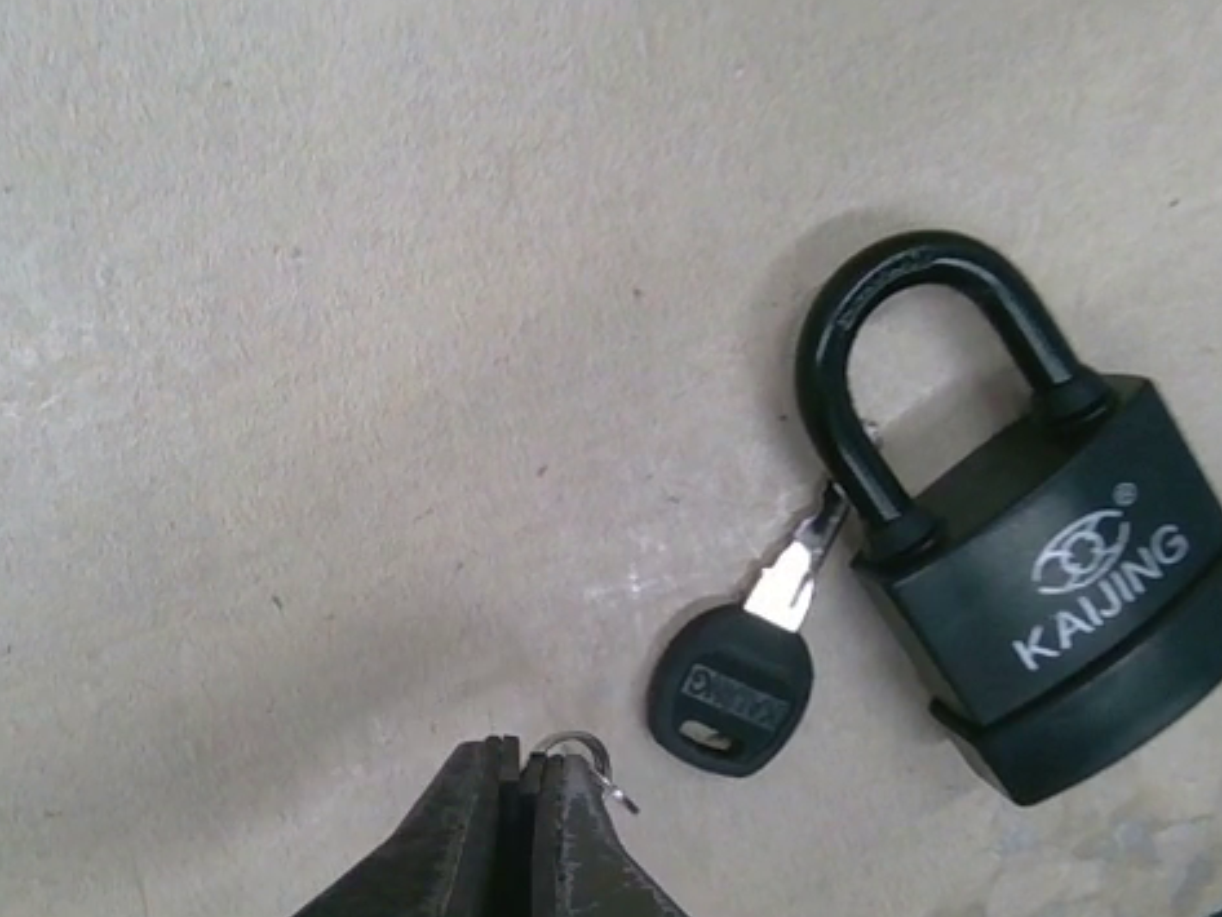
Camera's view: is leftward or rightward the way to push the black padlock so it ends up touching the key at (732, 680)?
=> leftward
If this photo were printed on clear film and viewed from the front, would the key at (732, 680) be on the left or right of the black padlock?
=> left
